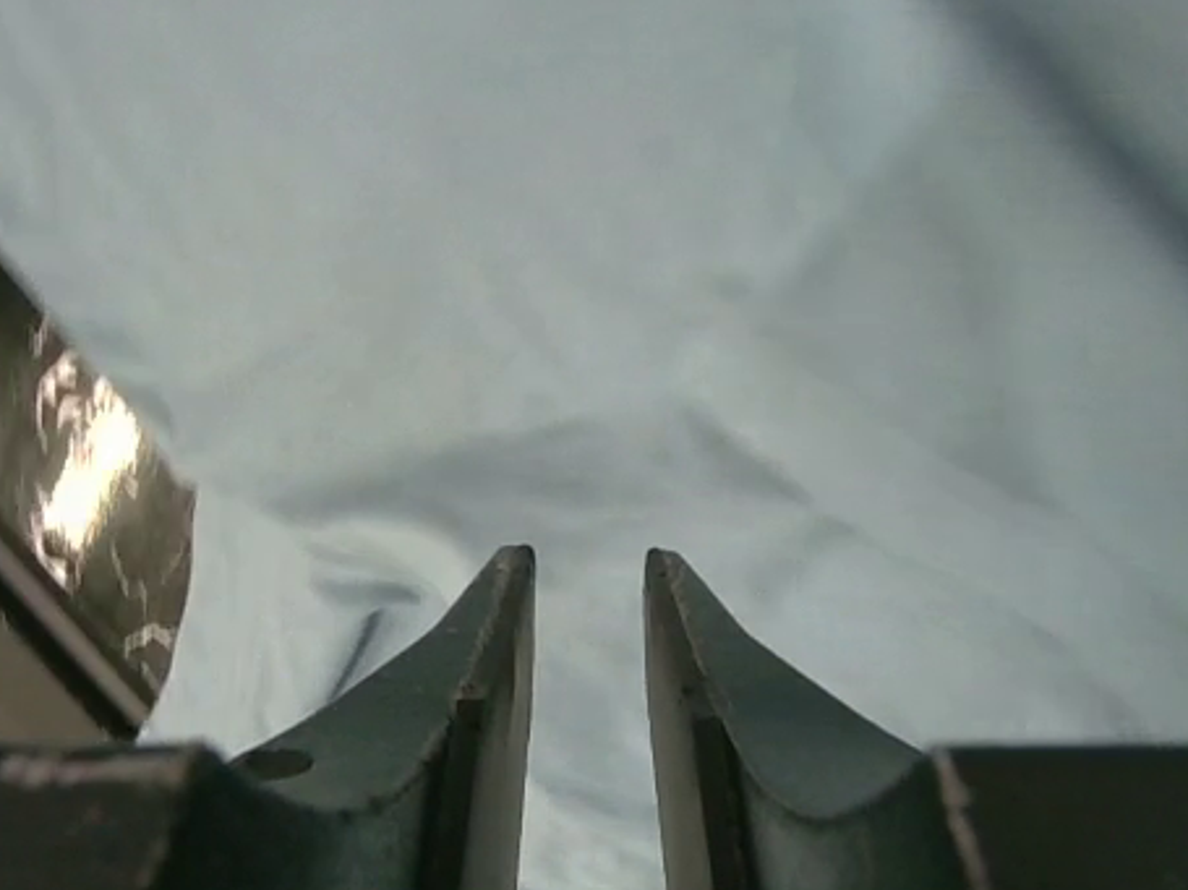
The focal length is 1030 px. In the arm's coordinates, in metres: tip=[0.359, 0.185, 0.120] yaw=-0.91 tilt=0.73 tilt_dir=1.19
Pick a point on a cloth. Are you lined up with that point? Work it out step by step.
Cloth: pixel (875, 207)
Where the gripper would land if lowered vertically: (773, 417)
Error right in the image: about 0.022 m
Error up in the image: about 0.048 m
Image right, in the arm's axes = (cos(yaw), sin(yaw)) = (cos(-0.91), sin(-0.91)) = (0.614, -0.790)
Image up, in the arm's axes = (-sin(yaw), cos(yaw)) = (0.790, 0.614)
Move = error right * image right + error up * image up = 0.022 * (0.614, -0.790) + 0.048 * (0.790, 0.614) = (0.051, 0.012) m
Target = tip + move = (0.359, 0.185) + (0.051, 0.012) = (0.410, 0.197) m
Distance to move = sqrt(0.051^2 + 0.012^2) = 0.052 m
Lined up (within 0.02 m)? 0.052 >= 0.02, so no
